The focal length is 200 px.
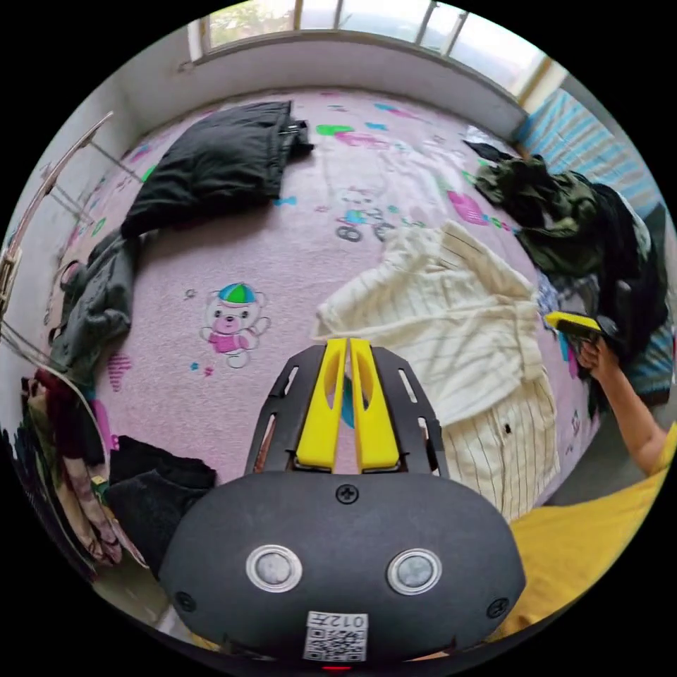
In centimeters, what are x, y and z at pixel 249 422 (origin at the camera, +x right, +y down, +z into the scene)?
(-12.7, 10.6, 24.5)

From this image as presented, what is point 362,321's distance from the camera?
0.250m

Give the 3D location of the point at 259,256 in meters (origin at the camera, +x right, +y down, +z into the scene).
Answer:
(-0.131, -0.142, 0.285)

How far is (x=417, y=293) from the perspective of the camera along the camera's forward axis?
0.963 feet

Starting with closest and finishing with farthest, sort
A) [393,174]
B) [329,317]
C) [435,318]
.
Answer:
[329,317] < [435,318] < [393,174]

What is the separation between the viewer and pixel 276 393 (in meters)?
0.084

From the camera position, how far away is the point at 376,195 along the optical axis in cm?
33.5

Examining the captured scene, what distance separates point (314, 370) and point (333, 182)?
16.53 inches

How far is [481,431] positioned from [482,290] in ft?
0.838

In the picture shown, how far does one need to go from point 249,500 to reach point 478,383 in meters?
0.341

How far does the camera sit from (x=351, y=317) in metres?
0.241

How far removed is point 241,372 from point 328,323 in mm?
141

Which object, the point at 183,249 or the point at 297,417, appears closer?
the point at 297,417

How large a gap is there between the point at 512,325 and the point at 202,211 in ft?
1.984

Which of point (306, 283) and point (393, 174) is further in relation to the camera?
point (393, 174)

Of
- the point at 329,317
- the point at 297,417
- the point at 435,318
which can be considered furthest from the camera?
the point at 435,318

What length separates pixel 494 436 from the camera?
0.266 meters

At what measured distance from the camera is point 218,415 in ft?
0.790

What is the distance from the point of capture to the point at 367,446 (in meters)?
0.066

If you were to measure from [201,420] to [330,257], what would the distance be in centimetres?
32.0

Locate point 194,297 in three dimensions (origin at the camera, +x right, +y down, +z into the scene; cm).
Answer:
(-23.6, -7.5, 26.3)

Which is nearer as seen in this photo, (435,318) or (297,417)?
(297,417)

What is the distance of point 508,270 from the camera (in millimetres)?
282
